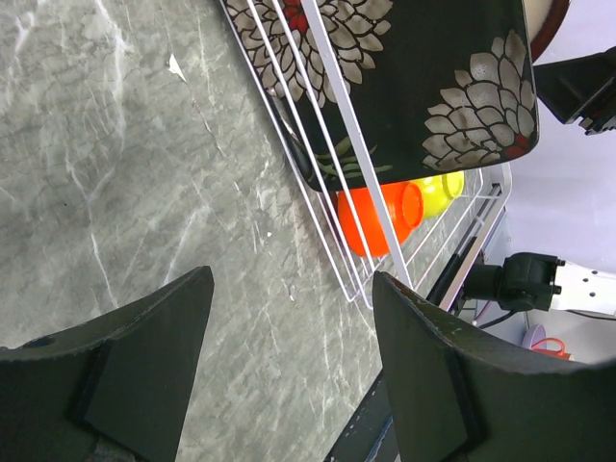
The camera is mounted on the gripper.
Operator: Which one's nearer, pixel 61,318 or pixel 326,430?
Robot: Pixel 61,318
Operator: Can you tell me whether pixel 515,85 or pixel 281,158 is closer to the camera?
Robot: Pixel 515,85
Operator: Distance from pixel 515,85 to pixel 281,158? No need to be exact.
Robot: 21 centimetres
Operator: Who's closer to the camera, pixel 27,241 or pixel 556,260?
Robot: Pixel 27,241
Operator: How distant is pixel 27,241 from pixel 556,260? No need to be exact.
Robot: 64 centimetres
